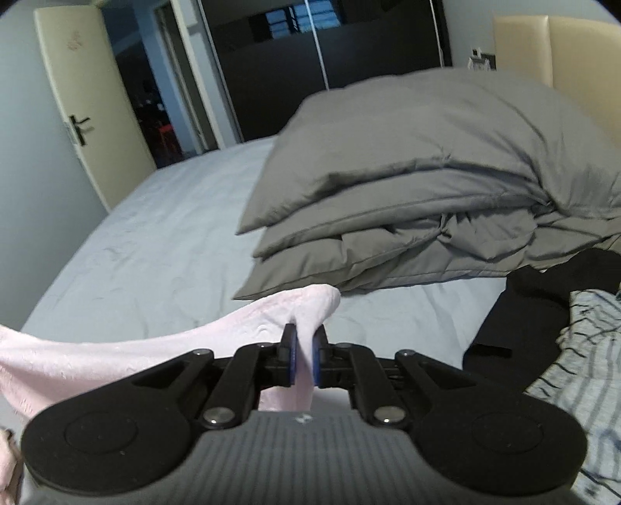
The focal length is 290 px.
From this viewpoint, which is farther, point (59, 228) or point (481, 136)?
point (59, 228)

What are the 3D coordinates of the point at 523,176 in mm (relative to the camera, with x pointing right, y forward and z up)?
(394, 409, 154)

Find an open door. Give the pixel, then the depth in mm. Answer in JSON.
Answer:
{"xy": [89, 105], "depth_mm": 1463}

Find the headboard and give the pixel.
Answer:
(563,51)

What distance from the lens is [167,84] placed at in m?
2.61

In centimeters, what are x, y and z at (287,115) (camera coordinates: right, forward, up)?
(-14.8, 200.7, 109.0)

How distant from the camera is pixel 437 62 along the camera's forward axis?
62.56 inches

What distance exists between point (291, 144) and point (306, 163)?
0.287 ft

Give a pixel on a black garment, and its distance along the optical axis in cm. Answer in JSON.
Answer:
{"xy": [516, 311], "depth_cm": 33.6}

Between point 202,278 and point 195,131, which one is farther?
point 195,131

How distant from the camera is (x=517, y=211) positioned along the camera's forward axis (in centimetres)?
43.1

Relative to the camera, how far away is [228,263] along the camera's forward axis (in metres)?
0.60

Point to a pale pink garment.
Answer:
(117, 354)

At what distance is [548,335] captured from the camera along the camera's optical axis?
0.958 feet

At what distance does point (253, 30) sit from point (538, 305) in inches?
88.96

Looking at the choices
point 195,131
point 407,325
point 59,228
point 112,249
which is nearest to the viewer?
point 407,325

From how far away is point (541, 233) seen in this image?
418mm

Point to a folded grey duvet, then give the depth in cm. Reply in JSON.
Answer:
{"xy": [427, 187], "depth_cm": 41.7}

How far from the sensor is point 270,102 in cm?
195.4

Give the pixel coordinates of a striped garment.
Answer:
(582, 350)

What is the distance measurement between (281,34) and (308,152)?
1.80 m

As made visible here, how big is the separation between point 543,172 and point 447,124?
0.22 metres

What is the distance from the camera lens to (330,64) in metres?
1.72
